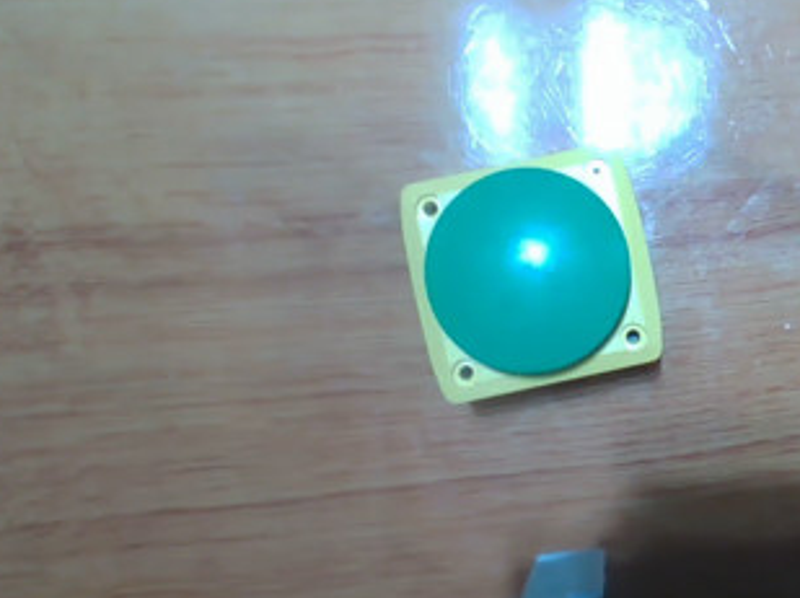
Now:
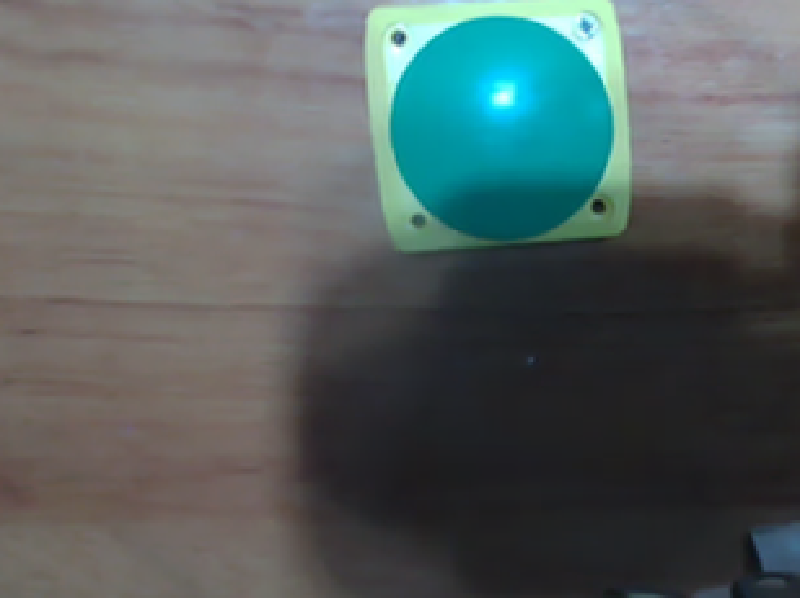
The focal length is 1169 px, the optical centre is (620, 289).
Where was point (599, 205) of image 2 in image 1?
[633, 335]
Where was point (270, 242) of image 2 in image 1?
[348, 429]
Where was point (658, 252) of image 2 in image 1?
[715, 389]
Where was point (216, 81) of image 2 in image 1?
[286, 287]
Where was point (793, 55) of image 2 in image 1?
out of view
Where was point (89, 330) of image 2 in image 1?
[190, 536]
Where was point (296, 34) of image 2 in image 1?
[353, 235]
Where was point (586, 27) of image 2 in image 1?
[596, 171]
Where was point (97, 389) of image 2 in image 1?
[200, 594]
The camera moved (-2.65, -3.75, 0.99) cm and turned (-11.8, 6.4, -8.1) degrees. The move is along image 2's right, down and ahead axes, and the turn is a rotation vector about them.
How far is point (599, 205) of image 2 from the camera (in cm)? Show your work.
Match in image 1: (633, 335)
Lens distortion: small
Corrected for the turn = (633, 335) rotated by (11.8, -6.4, 8.1) degrees = (512, 85)
Parallax in y = 85 - 205 = -120 px
Pixels from centre = 85 - 289 = -204 px
Depth = (focal length · move down - pixels from centre · move ahead) / parallax = (1169 · (-3.75) - (-204) · 0.99) / (-120) = (-4383.75 - (-201.96)) / (-120) = -4181.79 / (-120) = 34.8 cm
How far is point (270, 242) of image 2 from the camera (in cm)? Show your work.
Match in image 1: (348, 429)
Lens distortion: small
Corrected for the turn = (348, 429) rotated by (11.8, -6.4, 8.1) degrees = (206, 138)
Parallax in y = 138 - 242 = -104 px
Pixels from centre = 138 - 289 = -151 px
Depth = (focal length · move down - pixels from centre · move ahead) / parallax = (1169 · (-3.75) - (-151) · 0.99) / (-104) = (-4383.75 - (-149.49)) / (-104) = -4234.26 / (-104) = 40.7 cm
